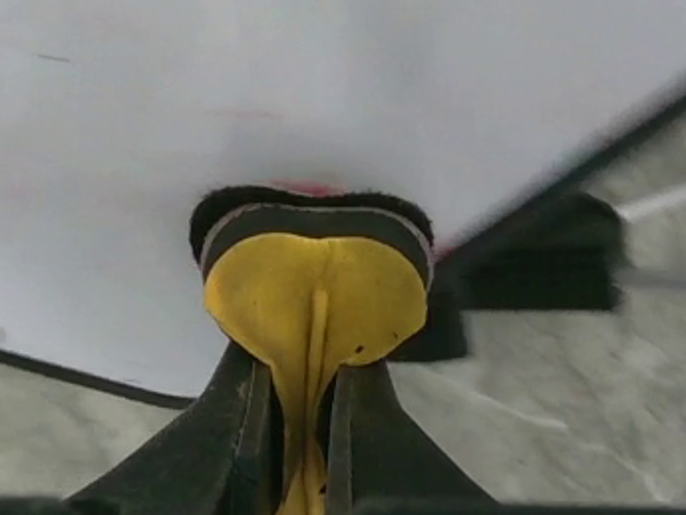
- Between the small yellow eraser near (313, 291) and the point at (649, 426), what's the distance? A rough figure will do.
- 0.16 m
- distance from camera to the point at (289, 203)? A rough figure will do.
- 0.13 m
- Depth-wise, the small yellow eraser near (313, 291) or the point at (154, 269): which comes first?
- the small yellow eraser near (313, 291)
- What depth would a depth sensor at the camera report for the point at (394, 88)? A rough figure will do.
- 0.12 m
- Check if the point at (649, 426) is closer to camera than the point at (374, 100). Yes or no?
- no
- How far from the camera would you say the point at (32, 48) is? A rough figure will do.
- 0.13 m
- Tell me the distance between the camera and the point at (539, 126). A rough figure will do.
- 0.12 m
